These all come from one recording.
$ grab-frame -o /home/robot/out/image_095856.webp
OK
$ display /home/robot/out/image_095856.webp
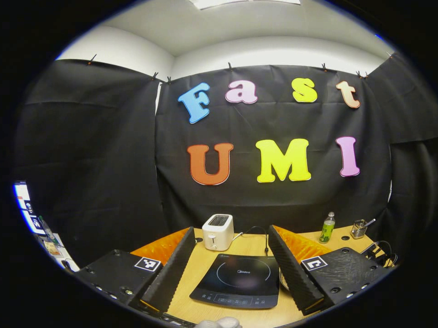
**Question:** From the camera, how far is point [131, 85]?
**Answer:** 804 mm

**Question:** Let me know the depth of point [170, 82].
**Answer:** 1088 mm

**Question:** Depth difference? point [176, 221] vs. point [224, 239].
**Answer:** 383 mm

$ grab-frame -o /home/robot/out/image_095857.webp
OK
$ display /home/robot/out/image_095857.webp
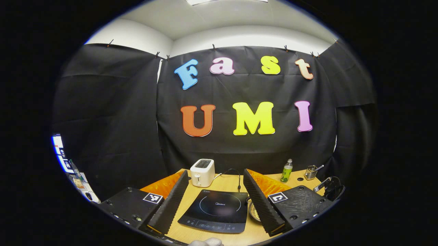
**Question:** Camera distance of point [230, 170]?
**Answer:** 839 mm

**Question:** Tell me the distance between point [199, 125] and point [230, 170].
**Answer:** 492 mm

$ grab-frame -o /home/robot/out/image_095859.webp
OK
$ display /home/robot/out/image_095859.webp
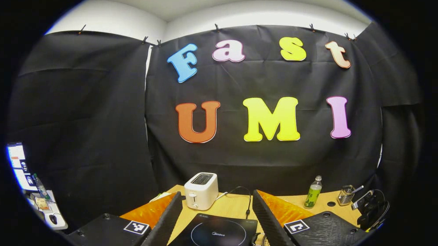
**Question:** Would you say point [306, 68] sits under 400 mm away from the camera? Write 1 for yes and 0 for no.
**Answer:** 0

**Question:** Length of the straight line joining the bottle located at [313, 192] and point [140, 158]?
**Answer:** 1058 mm

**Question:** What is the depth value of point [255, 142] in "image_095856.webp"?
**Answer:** 857 mm

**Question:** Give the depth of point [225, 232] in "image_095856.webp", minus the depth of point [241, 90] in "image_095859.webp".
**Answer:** -234 mm

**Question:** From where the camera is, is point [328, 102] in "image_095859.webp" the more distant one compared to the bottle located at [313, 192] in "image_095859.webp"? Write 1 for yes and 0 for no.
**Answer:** 1

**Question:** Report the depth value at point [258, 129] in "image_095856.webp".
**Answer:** 856 mm

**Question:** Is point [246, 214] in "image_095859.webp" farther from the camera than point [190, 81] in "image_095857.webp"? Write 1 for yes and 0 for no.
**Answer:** 0

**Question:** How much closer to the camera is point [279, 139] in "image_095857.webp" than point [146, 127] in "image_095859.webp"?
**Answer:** 200 mm

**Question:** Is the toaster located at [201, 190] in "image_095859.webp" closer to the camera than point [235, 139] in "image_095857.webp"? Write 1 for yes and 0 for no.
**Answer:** 1

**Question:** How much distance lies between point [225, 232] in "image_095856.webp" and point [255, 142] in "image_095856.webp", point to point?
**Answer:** 593 mm

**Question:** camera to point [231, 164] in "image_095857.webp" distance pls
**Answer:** 846 mm

